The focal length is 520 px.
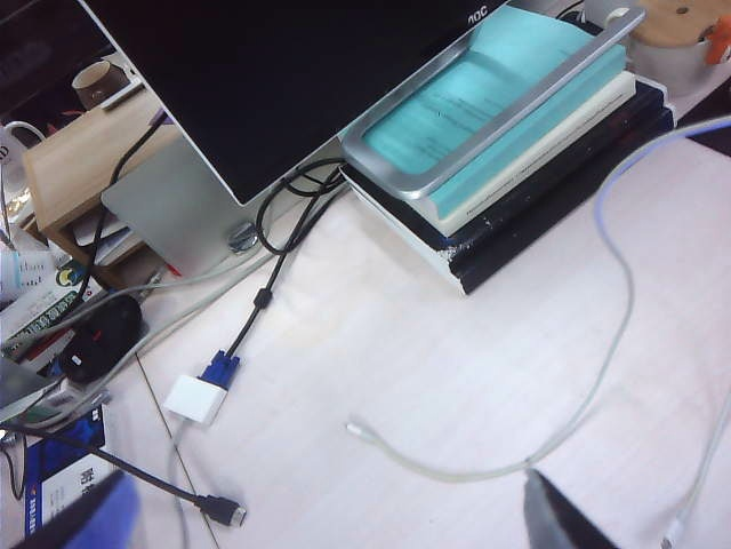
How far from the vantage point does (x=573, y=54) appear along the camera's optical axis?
526 mm

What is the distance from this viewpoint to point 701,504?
366 mm

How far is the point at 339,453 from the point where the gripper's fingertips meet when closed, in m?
0.402

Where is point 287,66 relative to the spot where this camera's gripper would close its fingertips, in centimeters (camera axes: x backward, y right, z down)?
(-29.2, -5.6, -19.3)

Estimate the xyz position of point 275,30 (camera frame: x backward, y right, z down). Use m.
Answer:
(-0.366, -0.070, -0.172)

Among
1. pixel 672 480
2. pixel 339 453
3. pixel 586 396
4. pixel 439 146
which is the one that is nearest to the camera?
pixel 672 480

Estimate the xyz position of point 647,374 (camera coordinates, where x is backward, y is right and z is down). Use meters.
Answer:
(-0.428, 0.223, 0.081)

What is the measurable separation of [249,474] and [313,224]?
0.304 metres

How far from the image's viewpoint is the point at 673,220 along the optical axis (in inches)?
19.65

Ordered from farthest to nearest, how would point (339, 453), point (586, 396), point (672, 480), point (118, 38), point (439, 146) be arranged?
point (439, 146)
point (339, 453)
point (586, 396)
point (672, 480)
point (118, 38)

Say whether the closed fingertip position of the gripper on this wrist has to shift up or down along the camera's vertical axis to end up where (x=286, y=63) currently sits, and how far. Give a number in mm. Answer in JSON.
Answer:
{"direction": "up", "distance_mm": 195}

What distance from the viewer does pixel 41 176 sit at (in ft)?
2.205

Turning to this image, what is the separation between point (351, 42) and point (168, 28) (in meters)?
0.140

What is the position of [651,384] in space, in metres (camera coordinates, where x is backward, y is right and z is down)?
(-0.422, 0.224, 0.088)

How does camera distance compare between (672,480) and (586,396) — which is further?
(586,396)

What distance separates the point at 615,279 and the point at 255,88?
0.357 m

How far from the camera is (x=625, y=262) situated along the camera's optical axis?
49.1 centimetres

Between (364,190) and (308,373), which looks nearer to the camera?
(308,373)

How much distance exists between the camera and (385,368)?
0.510m

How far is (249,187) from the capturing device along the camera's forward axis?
0.426 metres

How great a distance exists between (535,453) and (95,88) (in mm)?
936

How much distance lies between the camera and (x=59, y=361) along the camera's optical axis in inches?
24.22

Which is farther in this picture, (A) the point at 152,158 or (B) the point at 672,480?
(A) the point at 152,158

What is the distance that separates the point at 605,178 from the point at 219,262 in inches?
18.42

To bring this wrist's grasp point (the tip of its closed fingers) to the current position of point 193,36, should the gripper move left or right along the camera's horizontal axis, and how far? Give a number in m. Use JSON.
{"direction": "left", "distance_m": 0.108}

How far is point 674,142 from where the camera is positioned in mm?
549

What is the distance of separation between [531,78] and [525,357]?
11.09 inches
